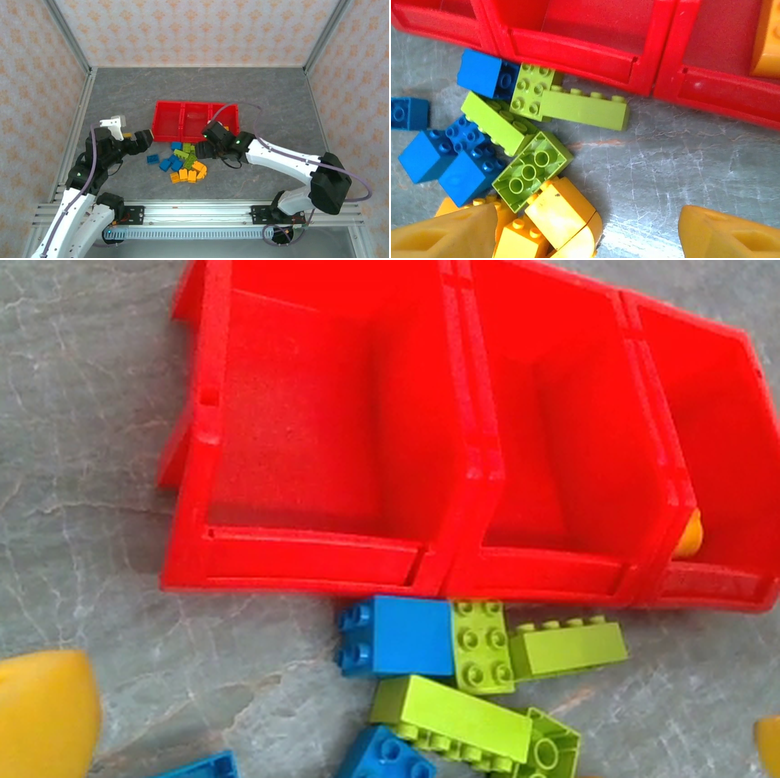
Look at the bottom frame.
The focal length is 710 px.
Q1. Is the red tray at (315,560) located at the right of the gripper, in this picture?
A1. Nope.

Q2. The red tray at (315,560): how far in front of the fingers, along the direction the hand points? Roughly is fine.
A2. 0.16 m.

